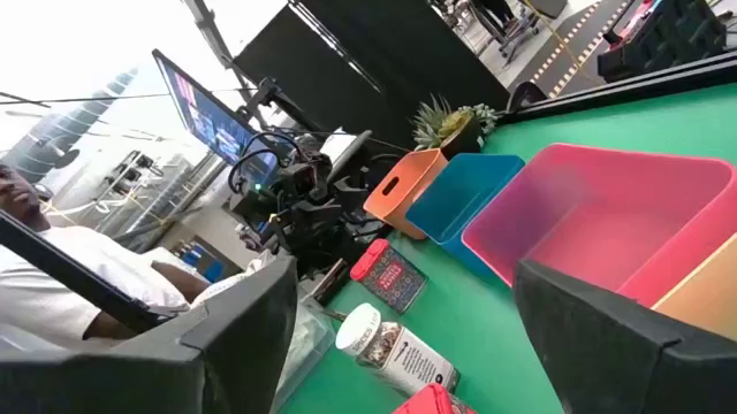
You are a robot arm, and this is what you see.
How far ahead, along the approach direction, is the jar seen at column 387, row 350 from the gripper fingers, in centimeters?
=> 14.9 cm
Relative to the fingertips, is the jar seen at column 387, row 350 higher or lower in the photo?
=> lower
